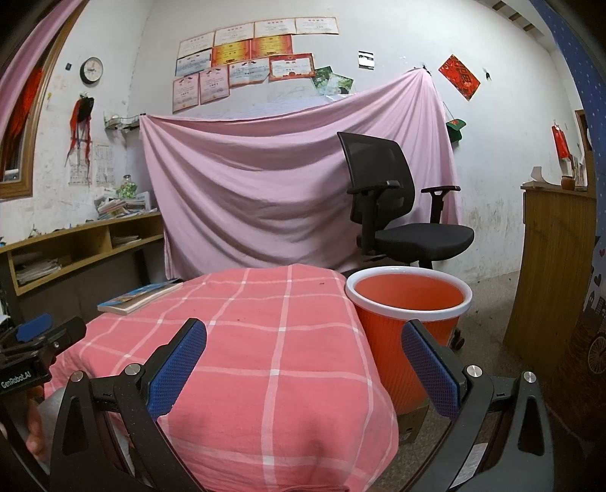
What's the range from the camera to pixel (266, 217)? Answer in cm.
121.8 cm

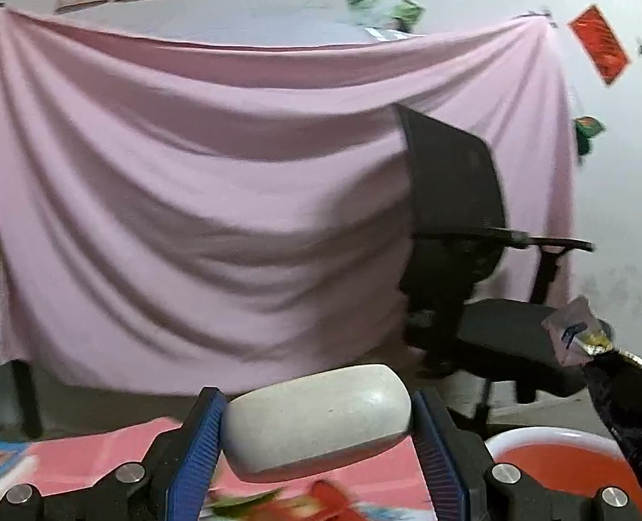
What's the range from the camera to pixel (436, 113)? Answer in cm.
108.1 cm

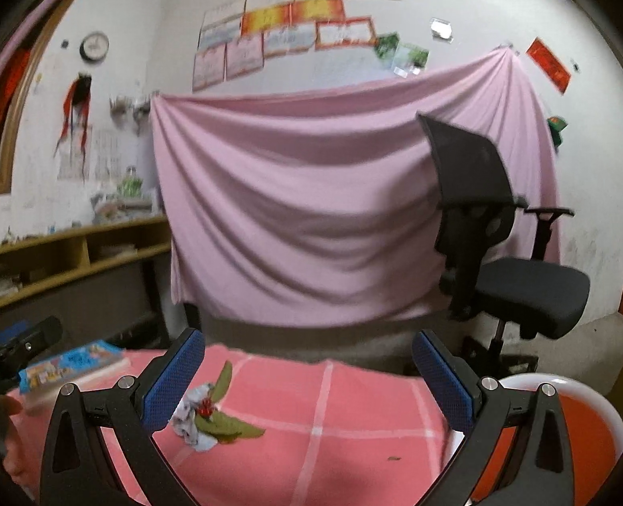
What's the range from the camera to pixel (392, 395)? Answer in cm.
21.6 cm

